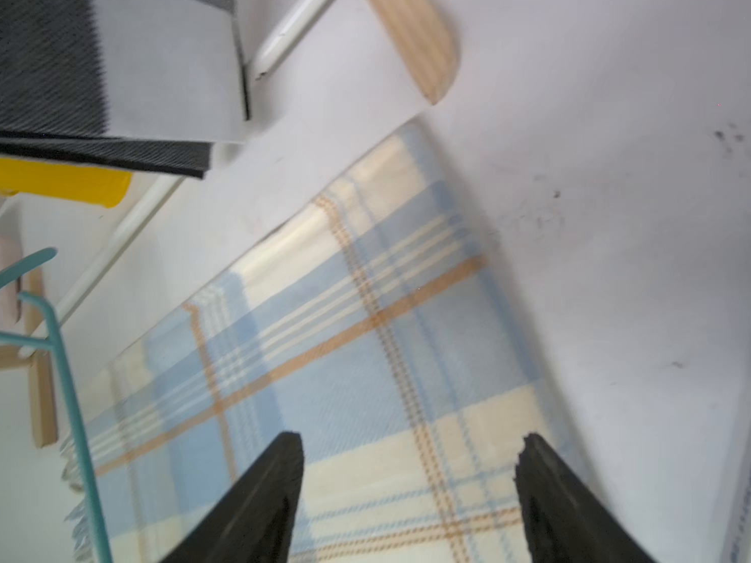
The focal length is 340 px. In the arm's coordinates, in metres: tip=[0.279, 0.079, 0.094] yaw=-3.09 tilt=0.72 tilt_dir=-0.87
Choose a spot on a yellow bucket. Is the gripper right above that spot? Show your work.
Yellow bucket: pixel (77, 182)
Spot straight below the gripper: (481, 384)
Offset right in the image ≈ -0.402 m
Offset up in the image ≈ 0.141 m
Image right, in the arm's axes = (cos(yaw), sin(yaw)) = (cos(-3.09), sin(-3.09)) = (-0.999, -0.052)
Image up, in the arm's axes = (-sin(yaw), cos(yaw)) = (0.052, -0.999)
Move = offset right · image right + offset up · image up = -0.402 · (-0.999, -0.052) + 0.141 · (0.052, -0.999) = (0.409, -0.120) m
New position = tip + move = (0.279, 0.079) + (0.409, -0.120) = (0.688, -0.041) m
Distance to move = √(0.409² + (-0.120)²) = 0.426 m
Lined up (within 0.02 m)? 0.426 ≥ 0.02, so no
